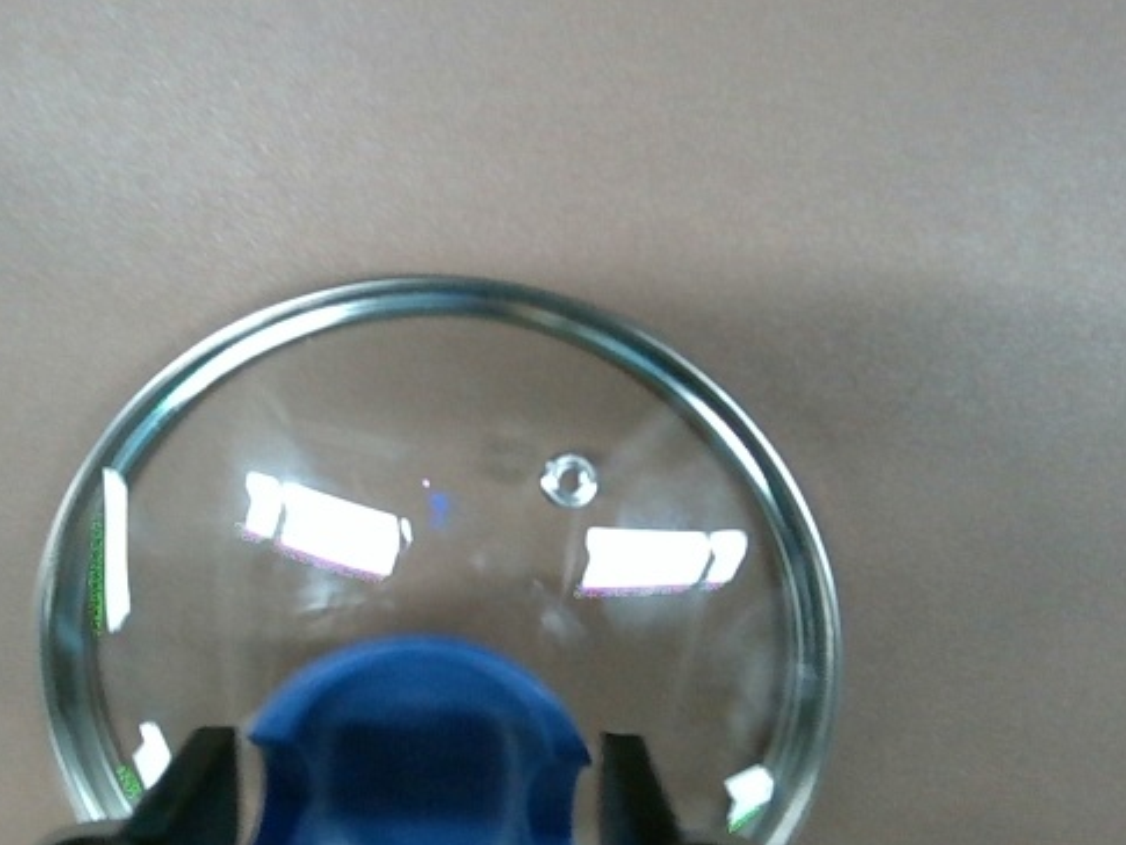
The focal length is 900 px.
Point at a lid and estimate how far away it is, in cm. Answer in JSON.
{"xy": [421, 435], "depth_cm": 19.1}
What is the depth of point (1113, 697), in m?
0.204
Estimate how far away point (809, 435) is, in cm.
19.1
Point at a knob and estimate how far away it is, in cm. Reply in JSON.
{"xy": [421, 829], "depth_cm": 15.2}
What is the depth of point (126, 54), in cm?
17.5
